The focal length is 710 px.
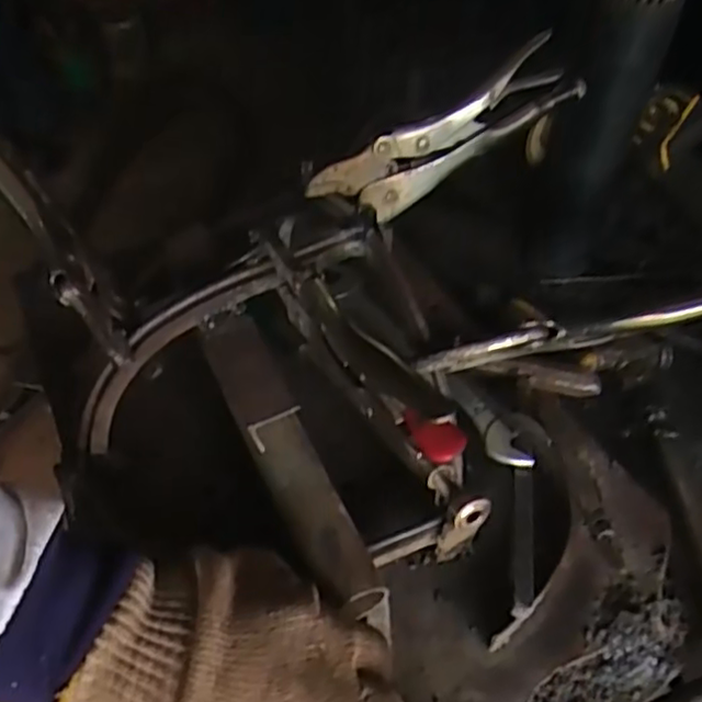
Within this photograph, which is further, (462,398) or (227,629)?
(462,398)

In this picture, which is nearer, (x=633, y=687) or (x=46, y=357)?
(x=633, y=687)

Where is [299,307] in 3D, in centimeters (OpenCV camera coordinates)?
(-2.5, -2.1, 34.5)

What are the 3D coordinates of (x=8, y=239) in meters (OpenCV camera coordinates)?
(-0.721, -0.234, 1.494)

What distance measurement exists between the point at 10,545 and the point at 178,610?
0.071 metres

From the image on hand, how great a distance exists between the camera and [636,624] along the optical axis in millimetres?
364

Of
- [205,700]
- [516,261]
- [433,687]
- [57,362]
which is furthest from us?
[516,261]

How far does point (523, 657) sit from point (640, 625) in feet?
0.211

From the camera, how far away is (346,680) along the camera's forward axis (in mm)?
286

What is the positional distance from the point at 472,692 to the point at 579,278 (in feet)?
1.067

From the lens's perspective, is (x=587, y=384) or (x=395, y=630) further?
(x=587, y=384)

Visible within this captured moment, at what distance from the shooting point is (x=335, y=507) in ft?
1.178

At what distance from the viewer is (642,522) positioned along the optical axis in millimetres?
405

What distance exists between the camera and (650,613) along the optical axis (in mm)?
371

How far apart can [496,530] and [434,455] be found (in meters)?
0.161

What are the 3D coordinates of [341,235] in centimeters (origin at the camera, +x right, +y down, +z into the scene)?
(-0.5, -6.0, 37.0)

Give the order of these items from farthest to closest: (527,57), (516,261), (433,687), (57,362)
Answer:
(516,261)
(57,362)
(527,57)
(433,687)

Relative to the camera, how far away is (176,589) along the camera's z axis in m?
0.304

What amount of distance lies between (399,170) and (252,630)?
0.852 ft

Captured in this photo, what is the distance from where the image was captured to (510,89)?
1.347 ft

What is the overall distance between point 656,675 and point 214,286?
30.4cm

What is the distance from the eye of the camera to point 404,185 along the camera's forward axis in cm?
41.4

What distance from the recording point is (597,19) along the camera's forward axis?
1.306 feet
